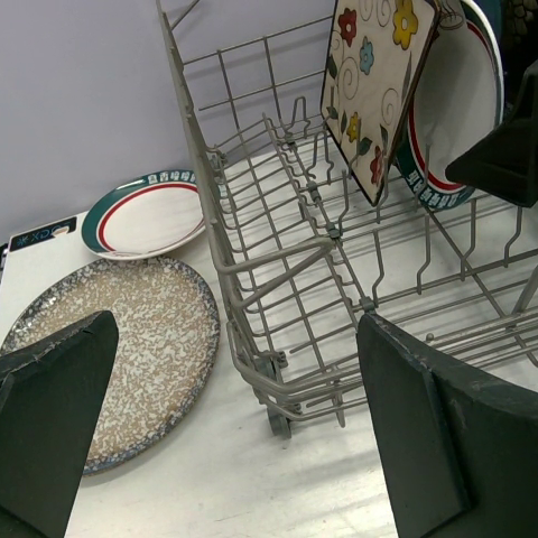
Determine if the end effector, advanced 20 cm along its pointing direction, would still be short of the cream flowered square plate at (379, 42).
yes

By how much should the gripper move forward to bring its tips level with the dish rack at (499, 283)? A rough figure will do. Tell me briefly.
20 cm from the fingertips.

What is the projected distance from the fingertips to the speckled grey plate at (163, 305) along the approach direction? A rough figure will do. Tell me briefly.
Roughly 22 cm ahead of the tips.

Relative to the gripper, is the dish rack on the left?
no

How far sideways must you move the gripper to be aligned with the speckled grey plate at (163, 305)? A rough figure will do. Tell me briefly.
10 cm to the left, roughly.

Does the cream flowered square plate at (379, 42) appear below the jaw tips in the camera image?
No.

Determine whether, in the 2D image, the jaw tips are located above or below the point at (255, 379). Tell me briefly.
The jaw tips appear above the point at (255, 379) in the 2D image.

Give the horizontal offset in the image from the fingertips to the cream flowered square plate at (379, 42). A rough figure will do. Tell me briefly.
I'd say 13 cm to the right.

